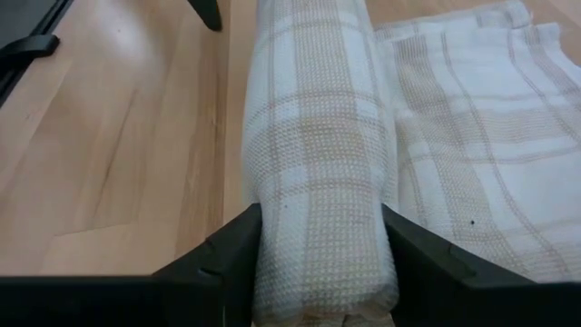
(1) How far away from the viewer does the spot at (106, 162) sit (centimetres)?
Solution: 16.0 centimetres
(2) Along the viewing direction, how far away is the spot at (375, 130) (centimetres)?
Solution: 10.2 centimetres
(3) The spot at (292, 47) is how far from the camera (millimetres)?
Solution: 118 millimetres
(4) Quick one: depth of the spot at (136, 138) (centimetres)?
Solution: 16.7 centimetres
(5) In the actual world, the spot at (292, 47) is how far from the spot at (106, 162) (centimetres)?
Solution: 11.8 centimetres
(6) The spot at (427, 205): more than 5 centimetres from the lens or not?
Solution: yes
